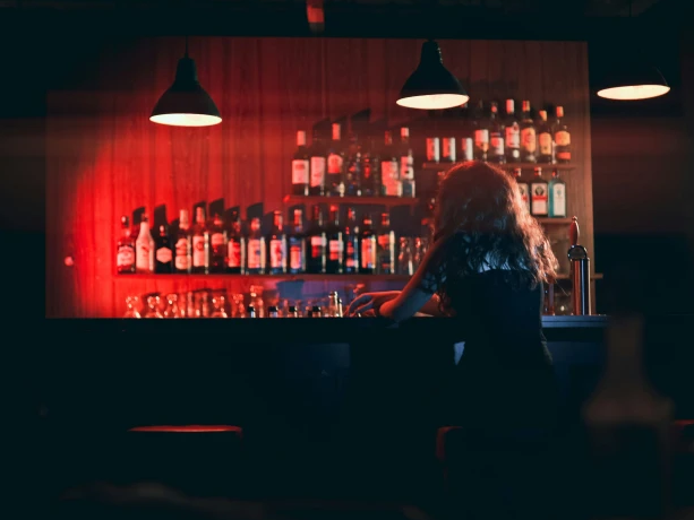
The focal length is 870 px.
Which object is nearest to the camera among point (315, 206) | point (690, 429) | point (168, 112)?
point (690, 429)

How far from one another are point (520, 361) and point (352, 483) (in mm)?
744

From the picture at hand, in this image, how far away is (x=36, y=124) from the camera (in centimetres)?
535

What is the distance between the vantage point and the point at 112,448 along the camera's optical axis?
105 inches

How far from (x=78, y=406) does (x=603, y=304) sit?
3474 millimetres

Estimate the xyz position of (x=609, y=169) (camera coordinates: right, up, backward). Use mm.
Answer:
(1794, 623, -5932)

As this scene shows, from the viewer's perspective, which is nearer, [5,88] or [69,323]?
[69,323]

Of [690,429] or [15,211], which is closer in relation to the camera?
[690,429]

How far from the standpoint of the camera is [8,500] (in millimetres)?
2631

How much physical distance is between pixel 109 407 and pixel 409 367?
36.7 inches

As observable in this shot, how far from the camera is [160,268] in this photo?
4887mm

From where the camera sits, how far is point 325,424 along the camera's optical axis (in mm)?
2746

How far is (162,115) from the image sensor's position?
4072mm

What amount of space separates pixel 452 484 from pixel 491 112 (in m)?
3.33

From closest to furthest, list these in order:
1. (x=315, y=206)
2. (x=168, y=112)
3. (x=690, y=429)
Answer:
(x=690, y=429)
(x=168, y=112)
(x=315, y=206)

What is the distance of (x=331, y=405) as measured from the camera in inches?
108

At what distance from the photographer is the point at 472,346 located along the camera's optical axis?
225 cm

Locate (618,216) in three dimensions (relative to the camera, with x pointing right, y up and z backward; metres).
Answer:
(1.86, 0.30, -5.93)

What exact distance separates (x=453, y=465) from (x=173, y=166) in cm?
336

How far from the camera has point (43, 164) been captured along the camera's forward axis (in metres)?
5.41

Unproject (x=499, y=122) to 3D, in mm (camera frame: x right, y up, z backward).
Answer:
(920, 828, -5241)

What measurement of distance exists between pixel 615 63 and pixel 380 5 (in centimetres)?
208
